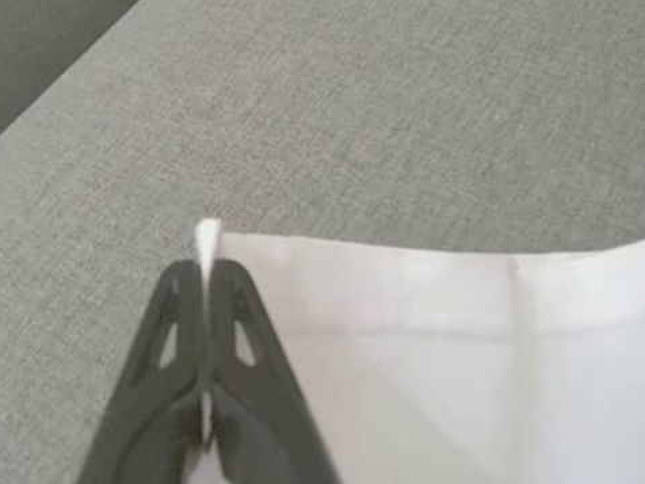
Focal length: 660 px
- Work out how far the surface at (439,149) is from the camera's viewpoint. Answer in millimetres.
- 194 mm
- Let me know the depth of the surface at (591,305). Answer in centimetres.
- 17.2 cm
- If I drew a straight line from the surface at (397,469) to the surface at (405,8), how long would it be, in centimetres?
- 14.6 cm
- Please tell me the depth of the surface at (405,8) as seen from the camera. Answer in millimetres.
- 223 mm
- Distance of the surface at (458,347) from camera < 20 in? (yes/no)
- yes
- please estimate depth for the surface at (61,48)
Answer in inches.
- 14.4 in
